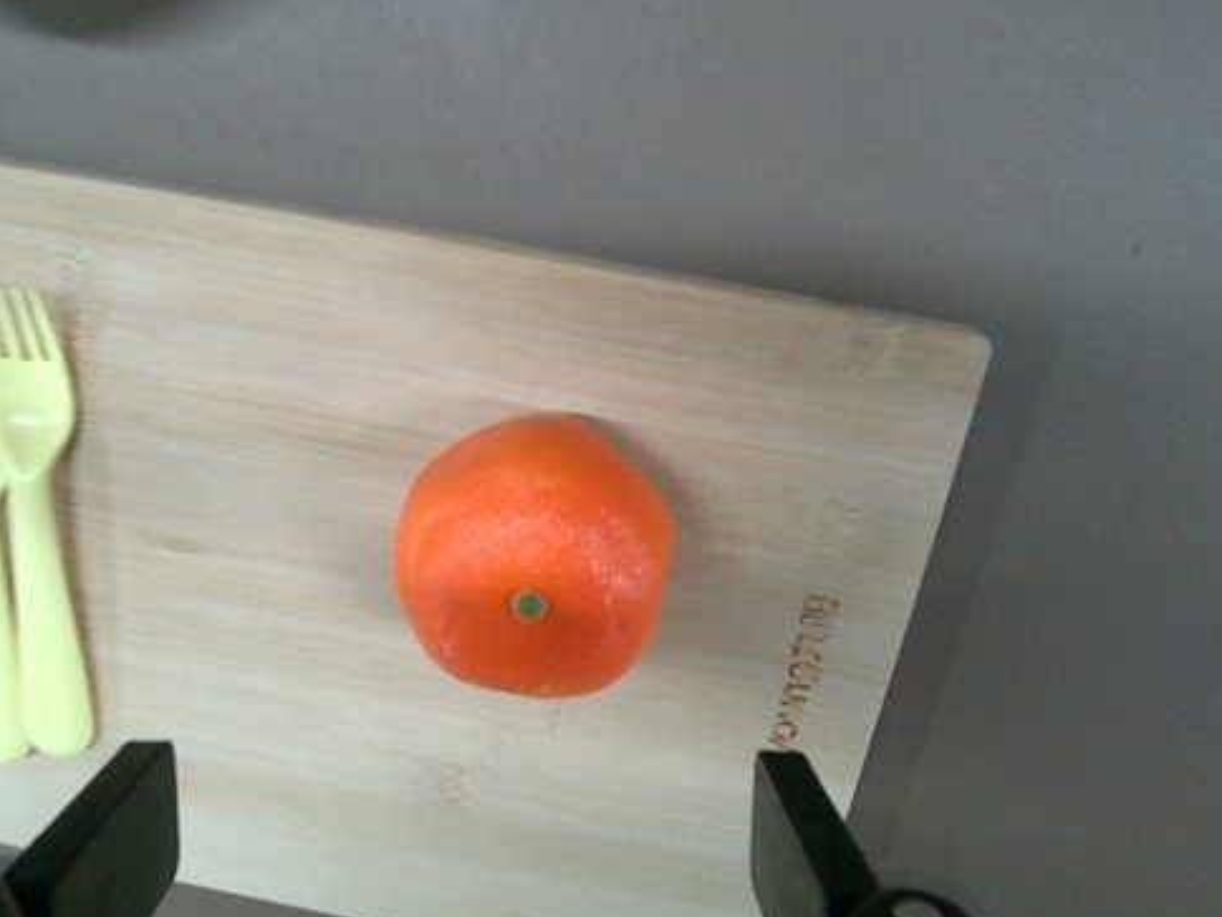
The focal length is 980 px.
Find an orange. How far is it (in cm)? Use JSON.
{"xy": [533, 536], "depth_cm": 24.1}
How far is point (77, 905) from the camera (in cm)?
11.9
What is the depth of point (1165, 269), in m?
0.272
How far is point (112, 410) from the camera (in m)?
0.298
